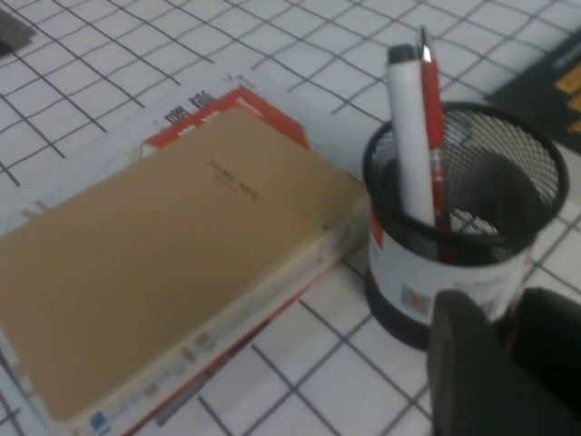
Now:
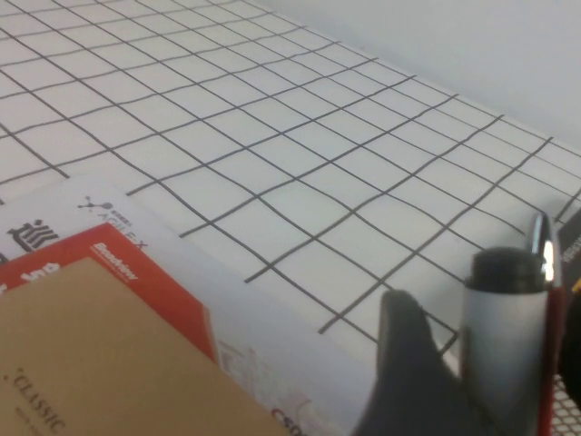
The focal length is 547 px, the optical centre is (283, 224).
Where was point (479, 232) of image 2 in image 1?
[508, 57]
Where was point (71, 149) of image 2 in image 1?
[212, 43]
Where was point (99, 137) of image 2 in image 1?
[227, 32]
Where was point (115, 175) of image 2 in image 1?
[242, 57]
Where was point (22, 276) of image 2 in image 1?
[201, 119]
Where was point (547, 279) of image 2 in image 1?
[424, 58]
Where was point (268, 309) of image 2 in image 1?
[344, 126]
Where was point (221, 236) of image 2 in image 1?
[314, 87]
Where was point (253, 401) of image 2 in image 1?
[328, 164]
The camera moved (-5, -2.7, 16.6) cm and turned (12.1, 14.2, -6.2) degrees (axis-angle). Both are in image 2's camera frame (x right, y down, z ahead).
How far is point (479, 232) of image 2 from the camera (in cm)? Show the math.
Match in image 1: (508, 57)
Lens distortion: small
With the camera's turn undone = (508, 57) rotated by (-12.1, -14.2, 6.2) degrees = (365, 200)
Parallax in x = 365 - 479 = -114 px
Pixels from centre = 365 - 283 = 82 px
Depth = (focal length · move right - pixels from centre · move ahead) / parallax = (547 · (-5) - 82 · 16.6) / (-114) = (-2735 - 1361.2) / (-114) = -4096.2 / (-114) = 35.9 cm
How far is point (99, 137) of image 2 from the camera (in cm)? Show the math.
Match in image 1: (227, 32)
Lens distortion: small
With the camera's turn undone = (227, 32) rotated by (-12.1, -14.2, 6.2) degrees = (106, 136)
Parallax in x = 106 - 99 = 7 px, too small to triangulate
Depth by eye ≈ 36.6 cm
